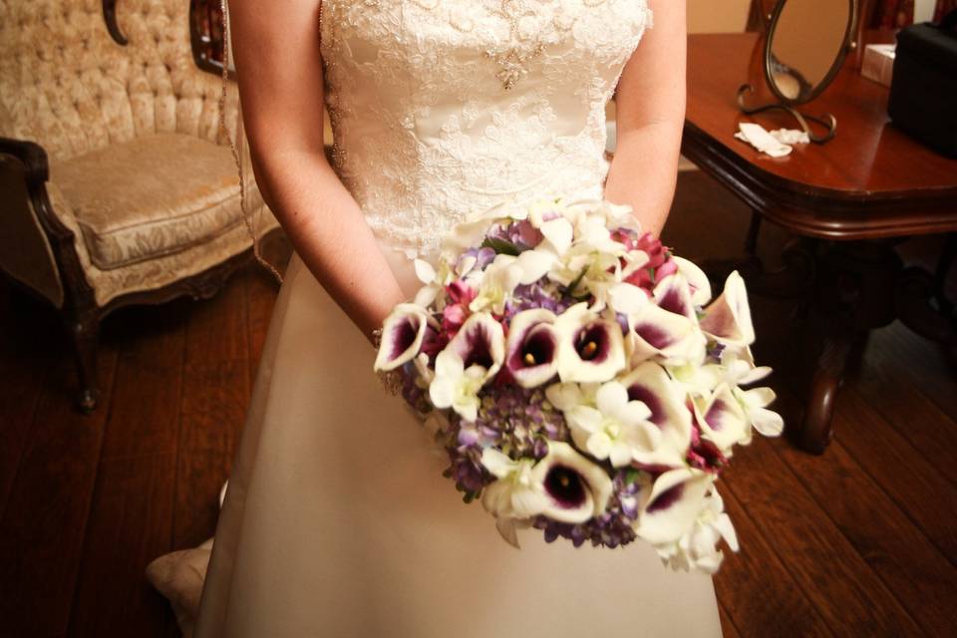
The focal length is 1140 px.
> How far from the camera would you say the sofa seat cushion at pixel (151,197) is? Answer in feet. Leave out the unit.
9.6
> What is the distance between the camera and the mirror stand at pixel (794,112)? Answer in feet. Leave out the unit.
8.5
